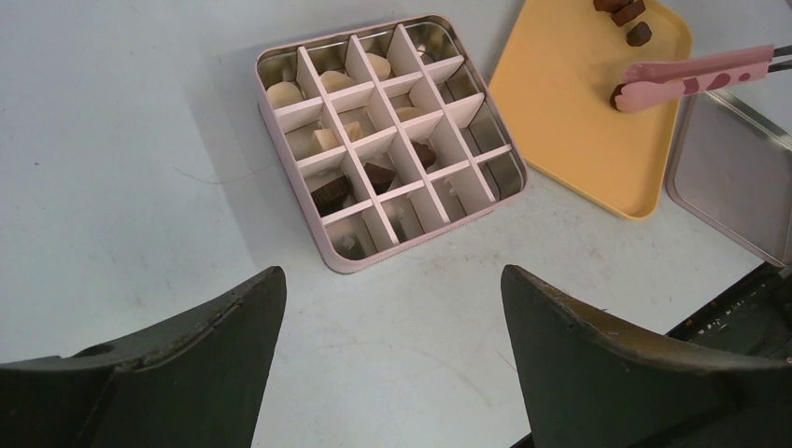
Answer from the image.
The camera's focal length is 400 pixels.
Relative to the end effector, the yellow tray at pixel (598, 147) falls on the right.
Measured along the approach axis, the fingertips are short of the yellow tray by 26 cm.
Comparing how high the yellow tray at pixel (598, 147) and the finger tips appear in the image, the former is higher.
